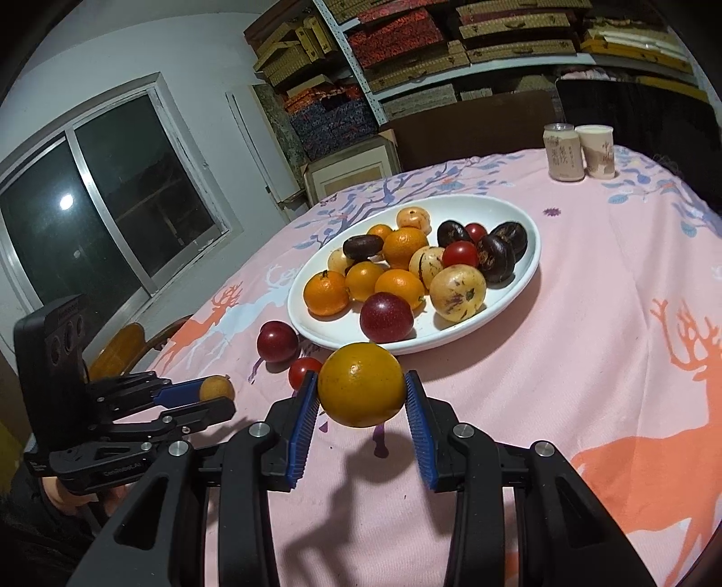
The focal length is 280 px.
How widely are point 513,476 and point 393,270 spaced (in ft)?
0.623

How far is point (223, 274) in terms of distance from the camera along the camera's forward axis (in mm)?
1338

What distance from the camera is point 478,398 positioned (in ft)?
0.508

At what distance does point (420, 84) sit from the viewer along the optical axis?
1.004 meters

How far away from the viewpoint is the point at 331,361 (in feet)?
0.367

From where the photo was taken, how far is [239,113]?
4.023 feet

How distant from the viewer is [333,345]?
0.194 meters

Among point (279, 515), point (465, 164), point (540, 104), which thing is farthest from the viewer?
point (540, 104)

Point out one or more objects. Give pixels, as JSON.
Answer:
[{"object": "white plate", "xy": [519, 280]}]

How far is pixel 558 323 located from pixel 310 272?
267mm

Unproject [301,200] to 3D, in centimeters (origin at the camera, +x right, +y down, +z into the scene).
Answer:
(-40.0, -70.4, 169.4)

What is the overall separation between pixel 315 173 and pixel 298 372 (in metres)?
1.613

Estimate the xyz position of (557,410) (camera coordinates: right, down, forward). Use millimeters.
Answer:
(109, 58, 120)

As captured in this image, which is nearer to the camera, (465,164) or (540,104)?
(465,164)

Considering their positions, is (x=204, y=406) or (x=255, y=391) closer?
(x=204, y=406)

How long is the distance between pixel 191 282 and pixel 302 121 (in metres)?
1.211

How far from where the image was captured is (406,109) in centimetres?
115.8

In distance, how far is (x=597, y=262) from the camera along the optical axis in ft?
0.603
